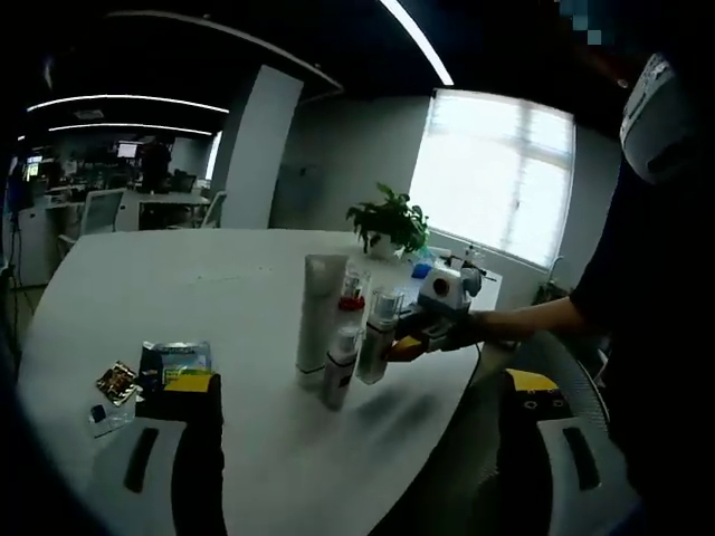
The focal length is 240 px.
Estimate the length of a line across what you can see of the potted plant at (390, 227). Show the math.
Physical span ≈ 32.6 cm
Opposite edges: (368, 202), (411, 250)
Apparent span = √((411 − 368)² + (250 − 202)²) = 64 px
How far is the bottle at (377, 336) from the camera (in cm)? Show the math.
Physical span ≈ 3.1 cm
Opposite edges: (365, 334), (392, 340)
Apparent span = √((392 − 365)² + (340 − 334)²) = 28 px
Depth = focal length × physical span ÷ apparent span = 240 × 3.1 ÷ 28 = 26.6 cm
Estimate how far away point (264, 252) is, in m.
0.81
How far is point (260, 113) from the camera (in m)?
2.31
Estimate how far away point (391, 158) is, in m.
2.73
